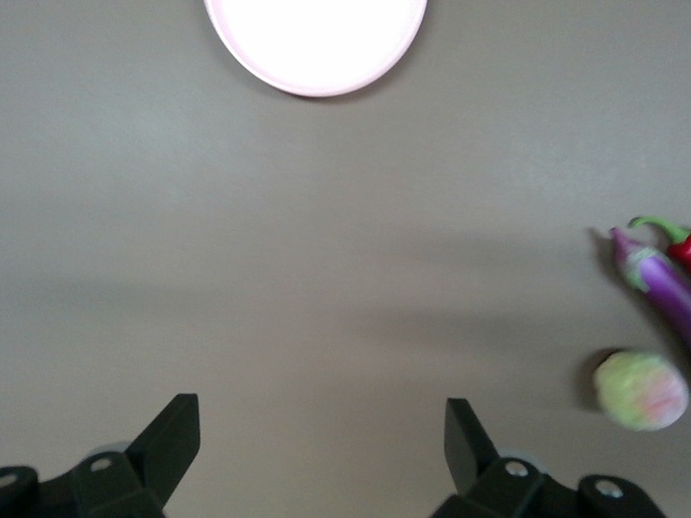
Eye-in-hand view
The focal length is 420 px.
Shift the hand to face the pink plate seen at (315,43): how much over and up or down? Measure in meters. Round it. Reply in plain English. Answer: In the plane perpendicular to the gripper's axis, the tool must move to align with the pink plate seen at (315,43) by 0.02 m to the left and 0.24 m up.
